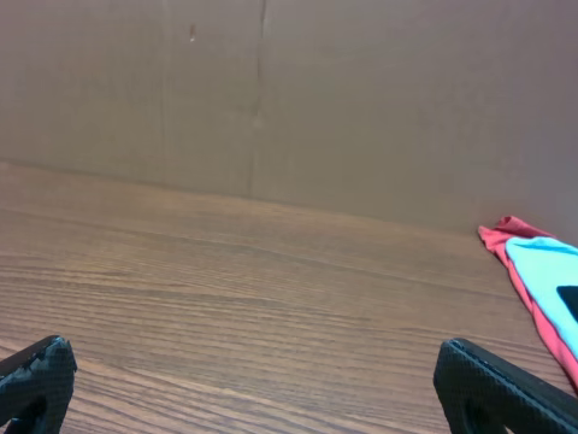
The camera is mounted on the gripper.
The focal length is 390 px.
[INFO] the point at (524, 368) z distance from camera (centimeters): 37.2
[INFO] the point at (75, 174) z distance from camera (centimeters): 65.0
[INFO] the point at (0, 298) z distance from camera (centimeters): 35.4
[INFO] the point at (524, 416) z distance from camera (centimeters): 7.0
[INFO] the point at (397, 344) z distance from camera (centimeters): 37.7
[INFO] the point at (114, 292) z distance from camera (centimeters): 38.6
